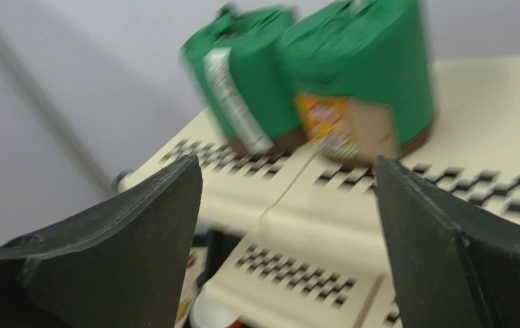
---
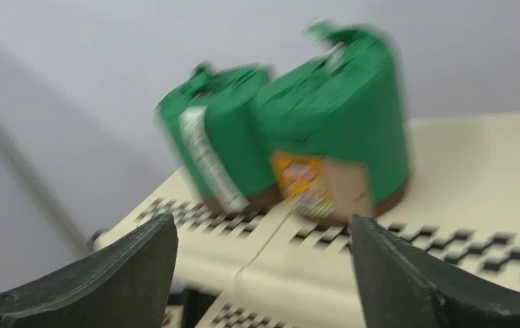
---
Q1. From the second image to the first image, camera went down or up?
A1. Down.

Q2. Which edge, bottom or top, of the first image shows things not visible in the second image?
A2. Bottom.

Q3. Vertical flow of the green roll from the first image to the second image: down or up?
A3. Down.

